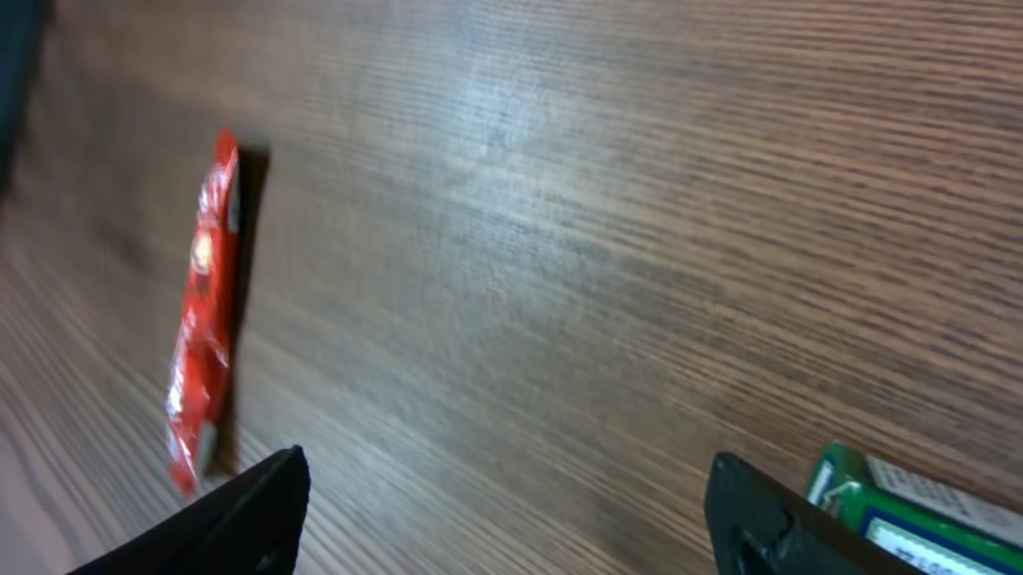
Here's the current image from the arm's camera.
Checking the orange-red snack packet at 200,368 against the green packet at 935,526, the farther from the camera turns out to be the orange-red snack packet.
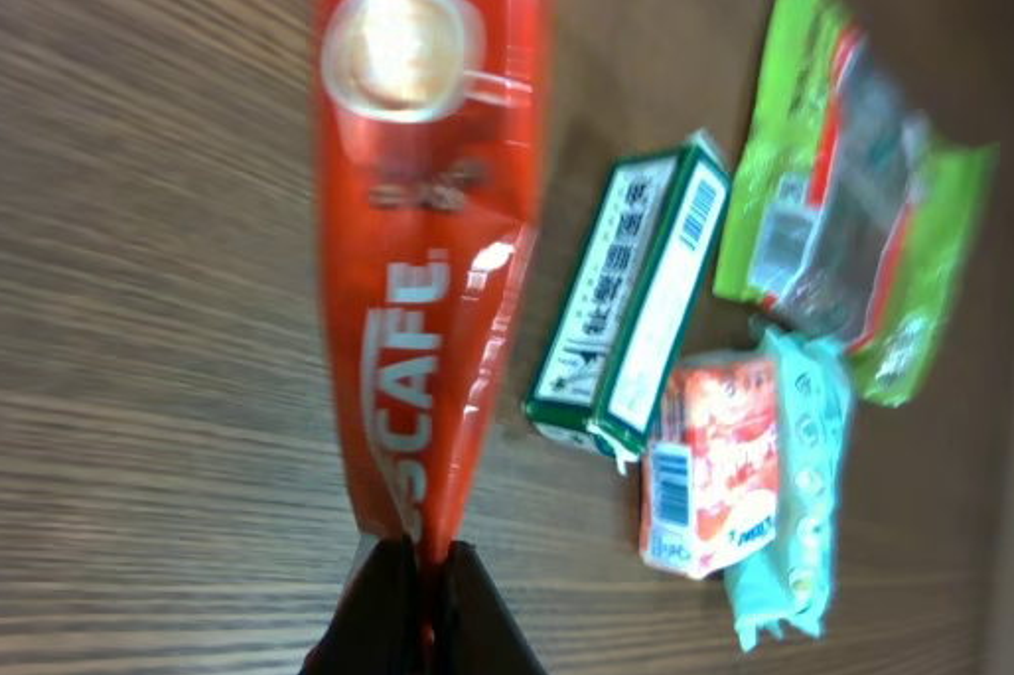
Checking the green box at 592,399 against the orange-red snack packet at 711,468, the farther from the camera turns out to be the orange-red snack packet.
